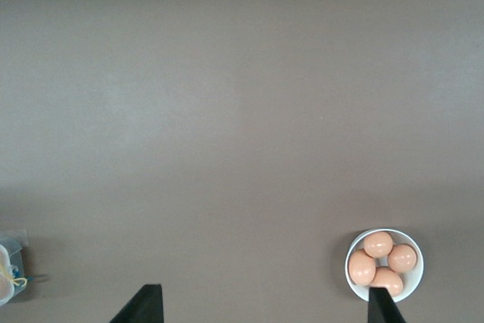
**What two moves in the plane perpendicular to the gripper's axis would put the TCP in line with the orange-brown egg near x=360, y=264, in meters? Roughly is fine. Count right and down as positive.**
[+0.12, +0.13]

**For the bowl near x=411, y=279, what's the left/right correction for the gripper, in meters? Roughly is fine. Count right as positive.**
+0.20

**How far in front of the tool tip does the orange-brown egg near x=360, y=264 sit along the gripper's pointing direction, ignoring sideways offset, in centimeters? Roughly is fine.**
35

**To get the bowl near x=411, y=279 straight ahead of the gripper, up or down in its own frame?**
down

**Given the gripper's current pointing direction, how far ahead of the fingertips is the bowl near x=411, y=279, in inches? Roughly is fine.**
14

